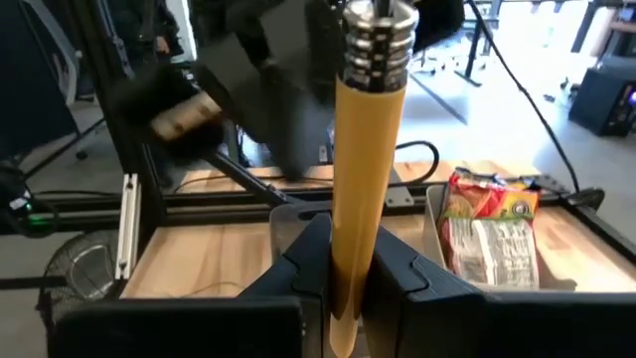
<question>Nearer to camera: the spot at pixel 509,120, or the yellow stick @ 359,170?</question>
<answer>yellow stick @ 359,170</answer>
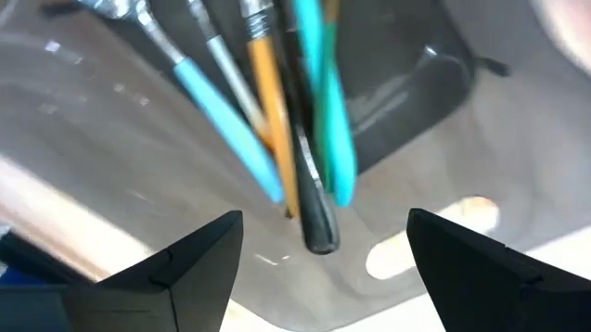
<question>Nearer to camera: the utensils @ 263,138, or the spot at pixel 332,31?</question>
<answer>spot at pixel 332,31</answer>
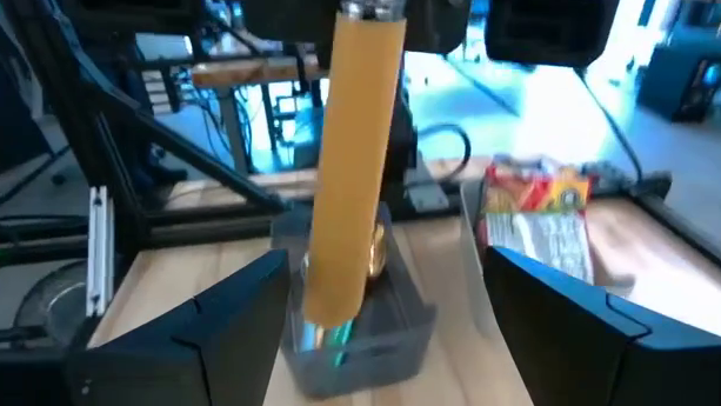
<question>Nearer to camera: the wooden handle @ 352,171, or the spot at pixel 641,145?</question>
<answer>wooden handle @ 352,171</answer>
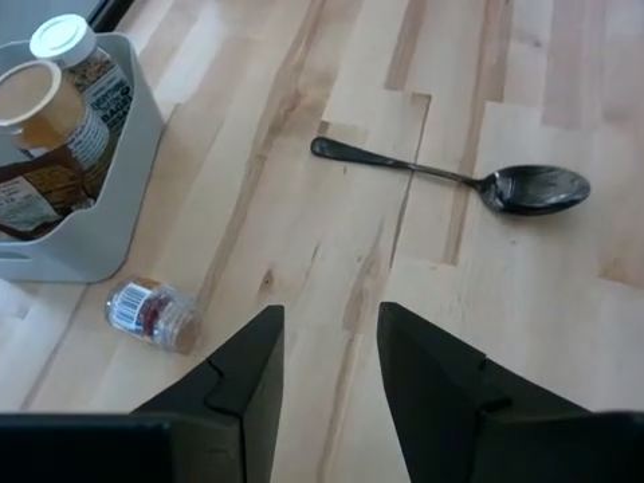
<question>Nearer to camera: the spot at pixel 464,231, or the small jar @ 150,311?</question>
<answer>small jar @ 150,311</answer>
